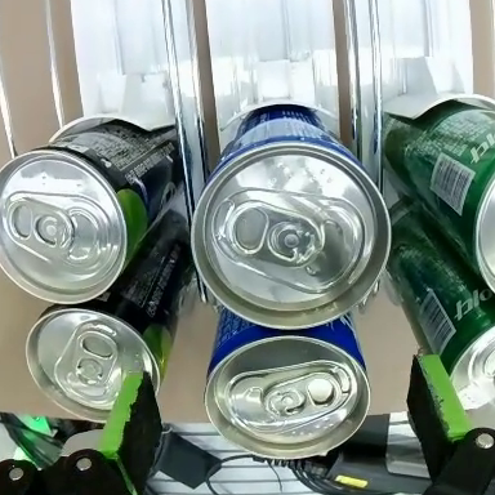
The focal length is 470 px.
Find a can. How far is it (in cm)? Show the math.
Pixel: (291, 227)
Edge pixels: (222, 157), (355, 305)
Apparent span = √((355 − 222)² + (305 − 157)²) = 199 px
Actual span ≈ 5.3 cm
Distance = focal length × actual span ÷ apparent span = 470 × 5.3 ÷ 199 = 12.5 cm
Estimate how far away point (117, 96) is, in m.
0.23
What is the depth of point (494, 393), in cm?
13.5
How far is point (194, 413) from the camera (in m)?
0.33
